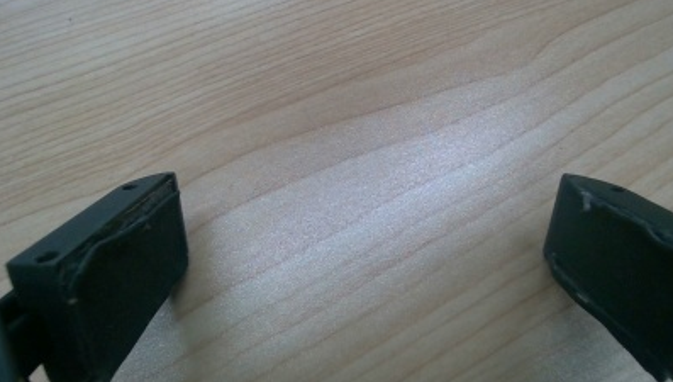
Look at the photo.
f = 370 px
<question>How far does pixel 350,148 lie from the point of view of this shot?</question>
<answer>11.5cm</answer>
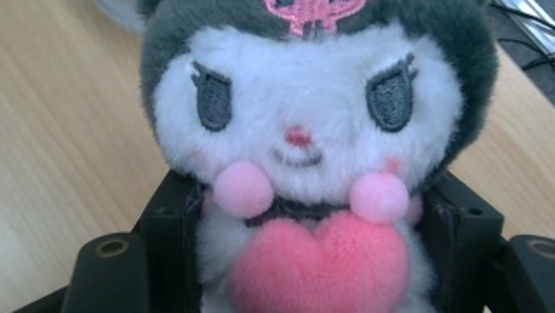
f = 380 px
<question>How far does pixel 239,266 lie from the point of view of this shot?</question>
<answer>7.4cm</answer>
